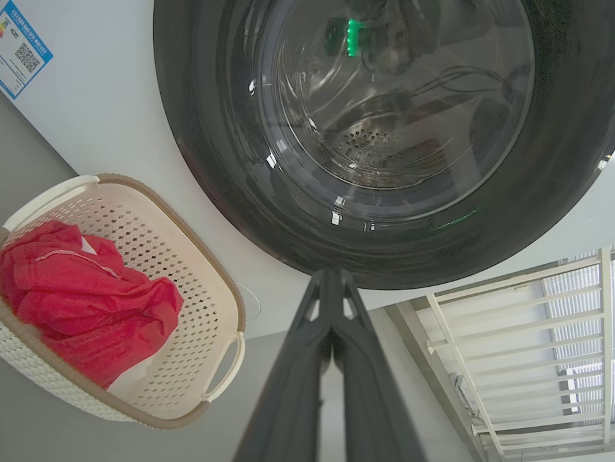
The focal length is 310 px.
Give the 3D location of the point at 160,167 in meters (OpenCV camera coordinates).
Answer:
(-0.216, -0.093, 0.484)

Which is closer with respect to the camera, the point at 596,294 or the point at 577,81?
the point at 577,81

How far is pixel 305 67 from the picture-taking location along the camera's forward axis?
38.3 centimetres

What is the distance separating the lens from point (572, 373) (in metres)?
1.553

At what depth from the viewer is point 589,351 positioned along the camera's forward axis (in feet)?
4.814

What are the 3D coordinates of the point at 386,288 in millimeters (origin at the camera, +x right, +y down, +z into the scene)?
(113, 82, 432)

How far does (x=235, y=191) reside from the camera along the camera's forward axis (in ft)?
1.425

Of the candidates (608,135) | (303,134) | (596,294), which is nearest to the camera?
(608,135)

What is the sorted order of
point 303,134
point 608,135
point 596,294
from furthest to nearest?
point 596,294 → point 303,134 → point 608,135

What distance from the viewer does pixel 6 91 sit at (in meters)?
0.439

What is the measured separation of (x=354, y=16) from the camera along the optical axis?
13.45 inches

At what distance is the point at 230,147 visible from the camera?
1.376 feet

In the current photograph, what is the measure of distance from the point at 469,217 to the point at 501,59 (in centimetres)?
18.5

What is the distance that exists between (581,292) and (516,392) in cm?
77.2

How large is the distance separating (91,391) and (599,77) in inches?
23.27

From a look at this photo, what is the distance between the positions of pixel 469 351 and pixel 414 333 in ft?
1.153

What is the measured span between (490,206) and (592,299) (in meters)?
1.569

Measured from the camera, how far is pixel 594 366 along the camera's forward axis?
1499mm

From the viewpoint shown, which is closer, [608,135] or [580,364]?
[608,135]

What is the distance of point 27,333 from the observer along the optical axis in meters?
0.318

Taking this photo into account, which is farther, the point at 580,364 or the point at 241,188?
the point at 580,364

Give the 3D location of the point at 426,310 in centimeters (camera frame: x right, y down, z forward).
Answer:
(65.4, 43.6, 163.5)

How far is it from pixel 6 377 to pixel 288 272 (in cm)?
35.5
